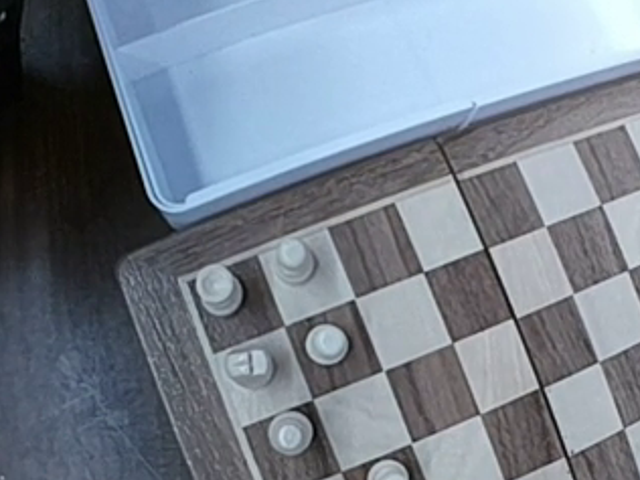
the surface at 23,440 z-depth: 27.5 centimetres
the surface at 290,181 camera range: 27.6 centimetres
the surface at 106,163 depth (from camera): 30.4 centimetres
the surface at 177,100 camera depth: 30.8 centimetres
